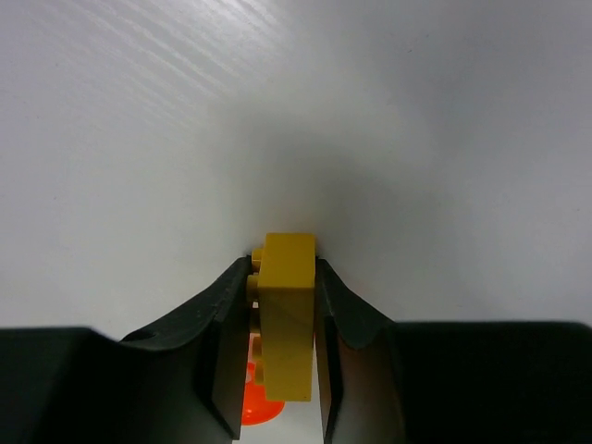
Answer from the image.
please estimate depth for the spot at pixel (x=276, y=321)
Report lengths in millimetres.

127 millimetres

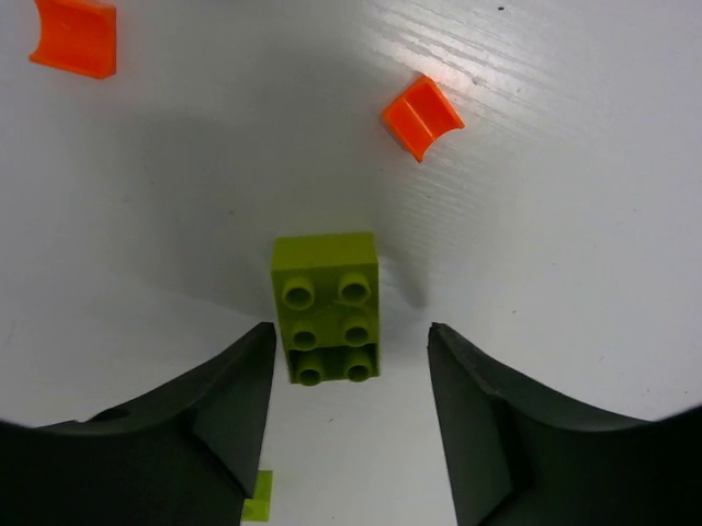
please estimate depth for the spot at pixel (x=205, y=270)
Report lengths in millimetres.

142 millimetres

